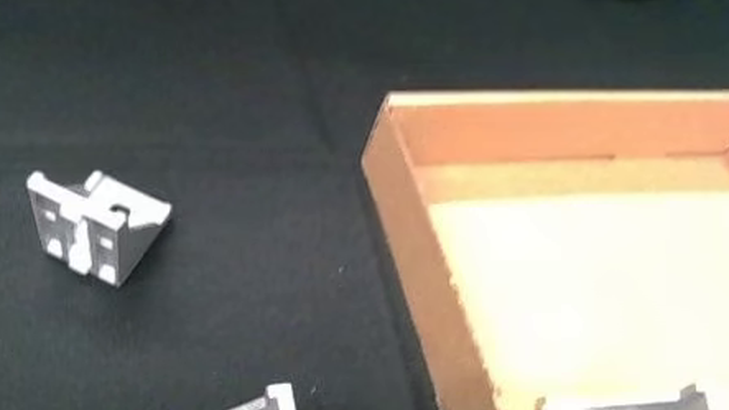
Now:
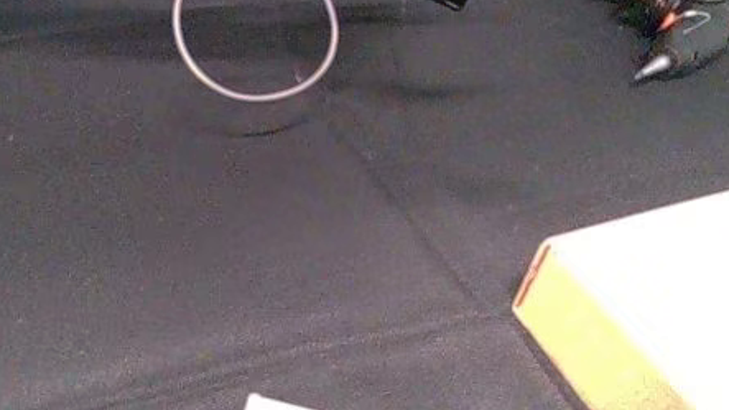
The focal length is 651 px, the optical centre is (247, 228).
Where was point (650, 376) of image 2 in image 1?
[422, 217]
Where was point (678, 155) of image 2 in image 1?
[594, 68]
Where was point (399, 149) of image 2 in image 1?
[323, 8]
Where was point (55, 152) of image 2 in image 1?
out of view
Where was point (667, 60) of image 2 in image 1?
out of view
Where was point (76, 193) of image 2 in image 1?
out of view
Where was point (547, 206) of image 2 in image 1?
[439, 85]
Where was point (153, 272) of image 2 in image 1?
[55, 66]
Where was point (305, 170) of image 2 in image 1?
[225, 9]
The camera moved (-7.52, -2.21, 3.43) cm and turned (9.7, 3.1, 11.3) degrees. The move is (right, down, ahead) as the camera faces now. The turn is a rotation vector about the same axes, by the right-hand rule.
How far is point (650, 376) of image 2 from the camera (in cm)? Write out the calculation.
Same point in image 1: (422, 217)
Lens distortion: small
Without the rotation = (422, 217) rotated by (-9.7, -3.1, -11.3) degrees = (391, 296)
Parallax in x = 391 − 650 = -259 px
Pixels from centre = 391 − 247 = 144 px
Depth = (focal length × move right − pixels from centre × move ahead) / parallax = (651 × (-7.52) − 144 × 3.43) / (-259) = (-4895.52 − 493.92) / (-259) = -5389.44 / (-259) = 20.8 cm
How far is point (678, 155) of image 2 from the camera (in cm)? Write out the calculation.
Same point in image 1: (594, 68)
Lens distortion: small
Without the rotation = (594, 68) rotated by (-9.7, -3.1, -11.3) degrees = (514, 126)
Parallax in x = 514 − 678 = -164 px
Pixels from centre = 514 − 247 = 267 px
Depth = (focal length × move right − pixels from centre × move ahead) / parallax = (651 × (-7.52) − 267 × 3.43) / (-164) = (-4895.52 − 915.81) / (-164) = -5811.33 / (-164) = 35.4 cm
